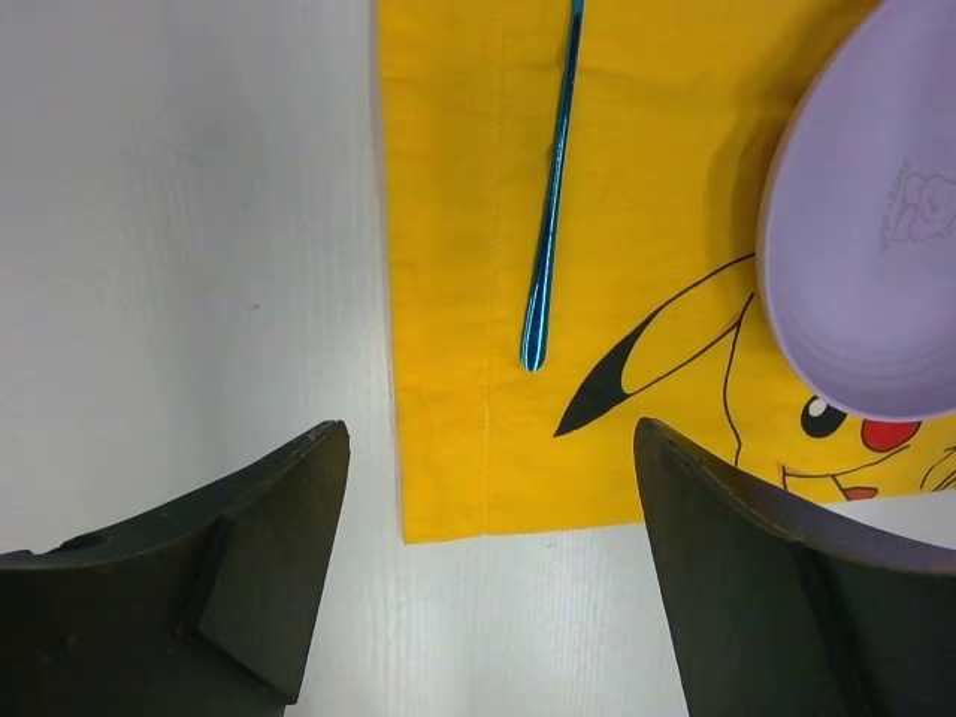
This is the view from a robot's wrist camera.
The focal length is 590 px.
find the forward offset of the blue fork from the fingertips along the gripper's axis
A rough figure will do. Write numbers in words.
Answer: four inches
Does the hand's line of travel pass the blue fork at a distance of 1 inch or less? (Y/N)
Answer: N
